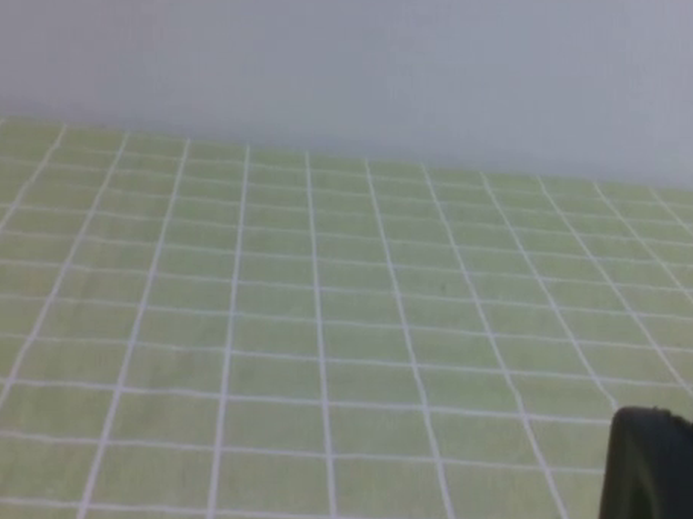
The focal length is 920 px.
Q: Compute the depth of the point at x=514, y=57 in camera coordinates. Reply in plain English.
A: The range from the camera to the point at x=514, y=57 is 0.741 meters.
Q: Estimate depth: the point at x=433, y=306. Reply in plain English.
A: The point at x=433, y=306 has a depth from the camera of 0.579 meters.
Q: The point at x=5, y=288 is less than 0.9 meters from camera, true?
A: Yep.
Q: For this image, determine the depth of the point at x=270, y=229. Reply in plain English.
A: From the viewpoint of this photo, the point at x=270, y=229 is 0.661 meters away.
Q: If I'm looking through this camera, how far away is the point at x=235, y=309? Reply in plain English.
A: The point at x=235, y=309 appears at a camera distance of 0.551 meters.
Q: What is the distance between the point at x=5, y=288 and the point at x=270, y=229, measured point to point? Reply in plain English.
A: A string stretched from the point at x=5, y=288 to the point at x=270, y=229 would measure 0.192 meters.
